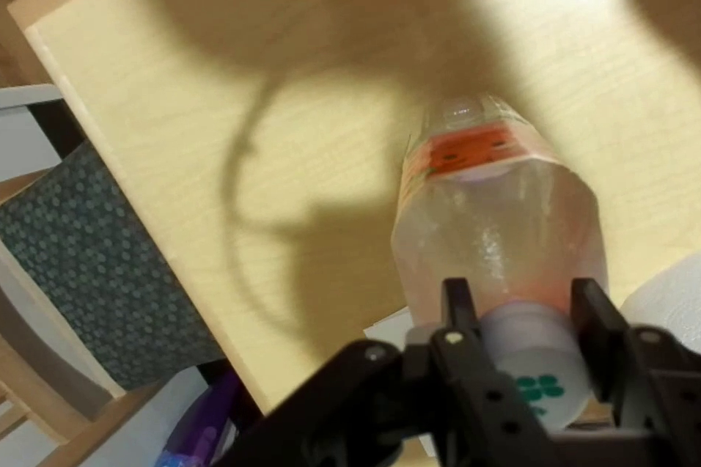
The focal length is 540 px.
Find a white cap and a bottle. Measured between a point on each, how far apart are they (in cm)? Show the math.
White cap: pixel (529, 336), depth ~ 15.3 cm
Bottle: pixel (497, 222), depth ~ 18.5 cm
Difference across the image ~ 3.5 cm
Depth difference = 18.5 - 15.3 = 3.2 cm
Distance = sqrt(difference across the image**2 + depth difference**2) = sqrt(3.5**2 + 3.2**2) = 4.7 cm
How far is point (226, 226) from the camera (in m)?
0.476
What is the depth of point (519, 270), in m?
0.179
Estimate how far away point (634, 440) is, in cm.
9.5
